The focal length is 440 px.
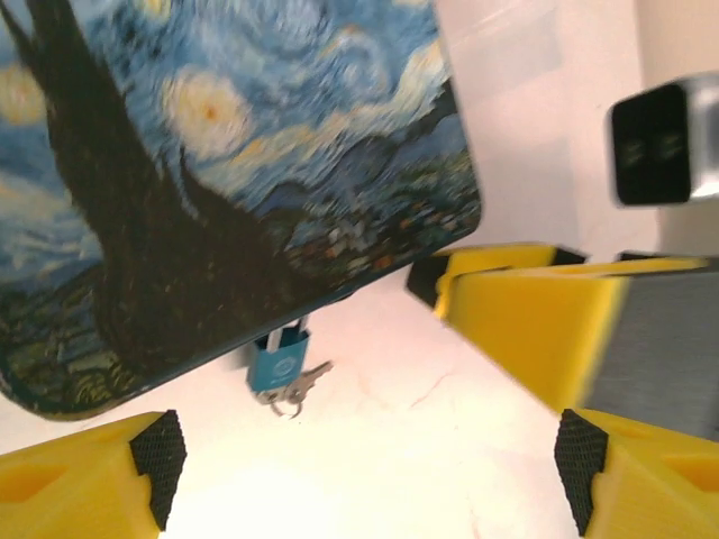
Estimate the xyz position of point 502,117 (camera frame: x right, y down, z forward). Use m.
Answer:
(0.113, -0.120, 0.349)

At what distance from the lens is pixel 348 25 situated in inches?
5.89

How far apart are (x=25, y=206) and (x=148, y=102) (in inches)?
1.43

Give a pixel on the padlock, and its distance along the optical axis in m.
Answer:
(278, 365), 0.182 m

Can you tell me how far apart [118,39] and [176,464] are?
0.320ft

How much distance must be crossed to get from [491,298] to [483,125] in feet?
0.837

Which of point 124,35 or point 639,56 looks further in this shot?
point 639,56

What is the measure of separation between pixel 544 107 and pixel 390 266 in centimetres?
32.0

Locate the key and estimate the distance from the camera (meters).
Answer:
[301,385], 0.212 meters

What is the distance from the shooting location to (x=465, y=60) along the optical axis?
1.056ft

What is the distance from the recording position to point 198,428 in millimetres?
180

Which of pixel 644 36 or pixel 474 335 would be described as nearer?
pixel 474 335

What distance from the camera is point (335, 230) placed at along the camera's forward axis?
140 mm

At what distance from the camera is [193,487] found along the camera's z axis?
177mm

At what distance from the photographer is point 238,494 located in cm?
18.9

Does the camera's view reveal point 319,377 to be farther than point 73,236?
Yes

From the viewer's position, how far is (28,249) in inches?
3.65

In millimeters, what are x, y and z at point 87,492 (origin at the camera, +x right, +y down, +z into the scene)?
(-40, 33, 65)

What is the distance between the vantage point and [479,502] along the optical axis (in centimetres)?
29.3
